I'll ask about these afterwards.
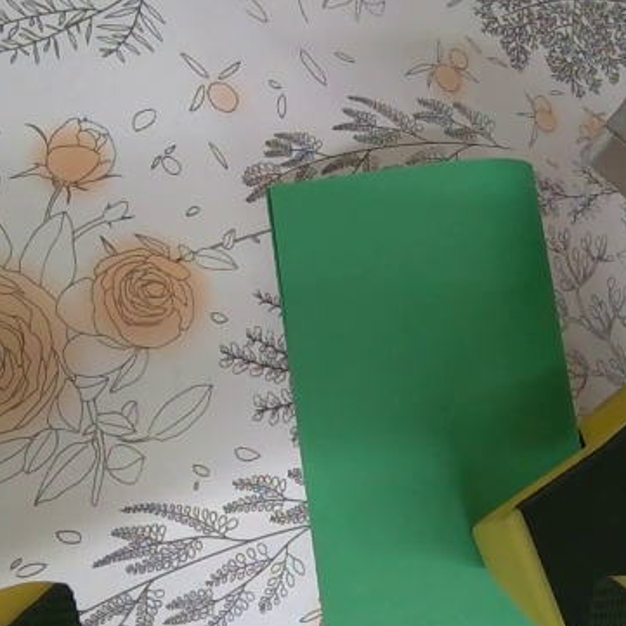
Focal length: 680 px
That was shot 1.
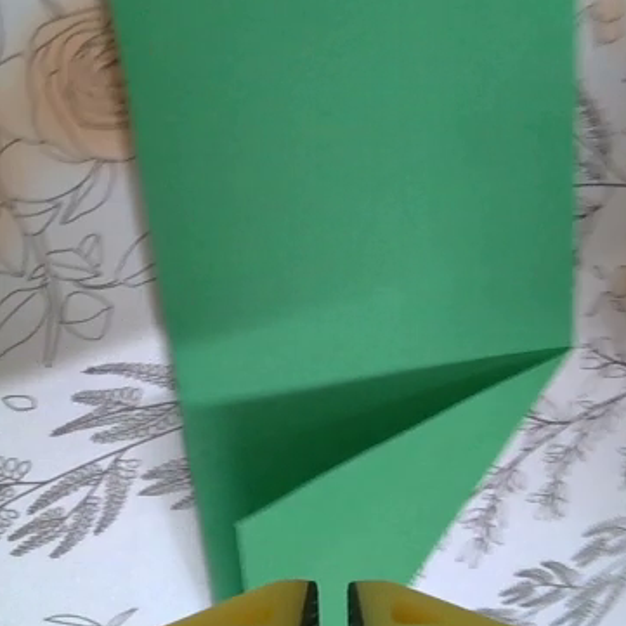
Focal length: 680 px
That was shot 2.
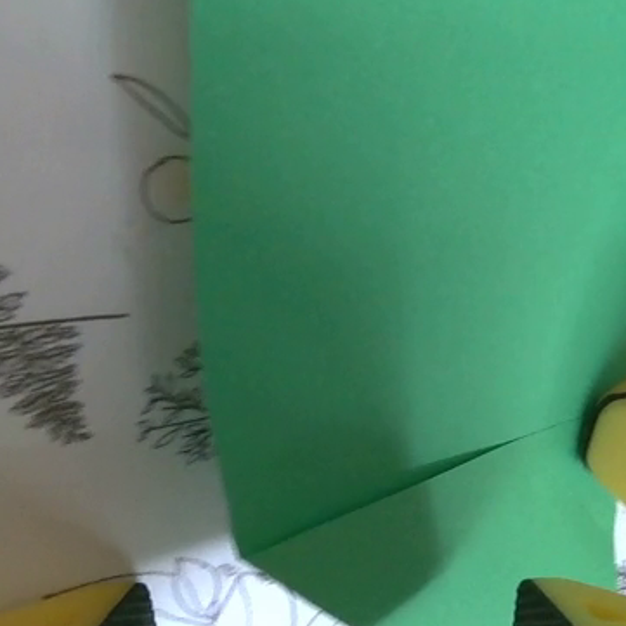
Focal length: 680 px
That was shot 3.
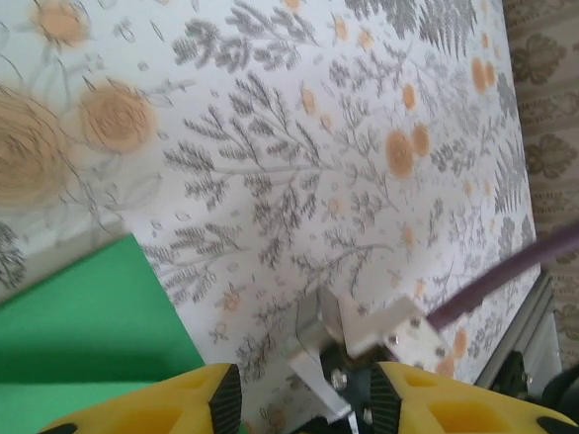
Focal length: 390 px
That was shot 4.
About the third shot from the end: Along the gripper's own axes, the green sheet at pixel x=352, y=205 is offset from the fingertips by 0.005m right, 0.038m up and 0.077m forward.
